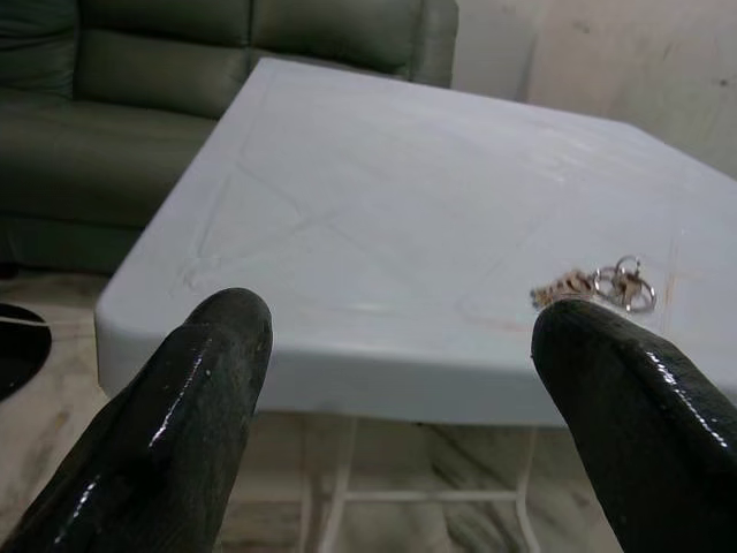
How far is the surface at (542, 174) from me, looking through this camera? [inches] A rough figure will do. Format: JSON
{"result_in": 21}
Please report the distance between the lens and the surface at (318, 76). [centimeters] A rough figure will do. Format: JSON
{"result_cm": 79}
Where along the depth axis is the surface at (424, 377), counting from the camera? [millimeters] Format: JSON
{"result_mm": 214}
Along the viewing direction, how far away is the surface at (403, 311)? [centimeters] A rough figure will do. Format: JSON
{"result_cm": 25}
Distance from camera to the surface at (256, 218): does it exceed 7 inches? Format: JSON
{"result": true}
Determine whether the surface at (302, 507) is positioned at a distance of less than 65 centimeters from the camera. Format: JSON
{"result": false}
